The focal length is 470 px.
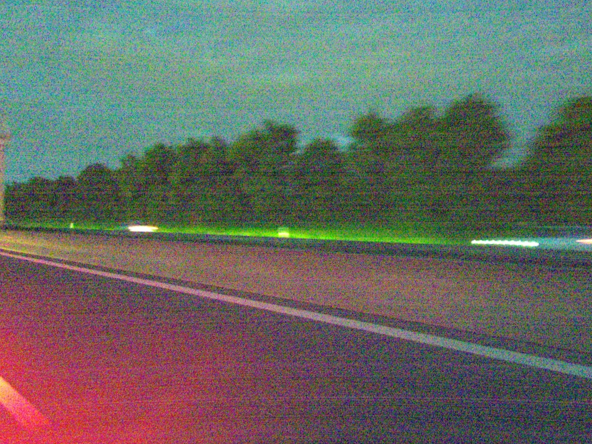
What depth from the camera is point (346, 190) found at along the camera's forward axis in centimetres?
3970

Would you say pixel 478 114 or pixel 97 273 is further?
pixel 478 114

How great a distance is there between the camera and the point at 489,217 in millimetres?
30071

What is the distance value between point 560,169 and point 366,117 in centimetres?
1612

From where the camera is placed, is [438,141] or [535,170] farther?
[438,141]

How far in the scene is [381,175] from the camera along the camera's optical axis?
36.1 metres

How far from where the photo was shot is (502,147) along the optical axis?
30.4 meters

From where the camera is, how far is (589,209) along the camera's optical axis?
25.2 metres

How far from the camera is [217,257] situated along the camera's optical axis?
967 centimetres

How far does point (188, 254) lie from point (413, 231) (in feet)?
82.0

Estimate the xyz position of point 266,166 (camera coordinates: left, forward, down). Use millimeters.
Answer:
(2833, 46671, -5280)

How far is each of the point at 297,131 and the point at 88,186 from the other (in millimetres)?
45295

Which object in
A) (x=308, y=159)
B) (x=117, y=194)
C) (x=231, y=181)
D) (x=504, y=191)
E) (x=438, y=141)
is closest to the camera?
(x=504, y=191)

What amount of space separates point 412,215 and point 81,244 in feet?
80.0

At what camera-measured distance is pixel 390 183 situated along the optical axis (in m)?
35.2

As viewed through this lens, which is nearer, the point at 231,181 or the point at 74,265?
the point at 74,265

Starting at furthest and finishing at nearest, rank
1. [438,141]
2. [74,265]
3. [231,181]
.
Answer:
[231,181] > [438,141] > [74,265]

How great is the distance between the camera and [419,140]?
108 ft

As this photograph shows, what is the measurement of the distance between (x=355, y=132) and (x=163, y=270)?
28.4 m

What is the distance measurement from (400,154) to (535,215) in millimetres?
10811

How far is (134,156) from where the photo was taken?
7596 cm

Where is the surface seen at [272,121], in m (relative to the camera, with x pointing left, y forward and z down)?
(2.31, 48.37, -10.01)

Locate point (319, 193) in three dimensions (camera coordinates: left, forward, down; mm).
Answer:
(-2114, 41576, -2450)
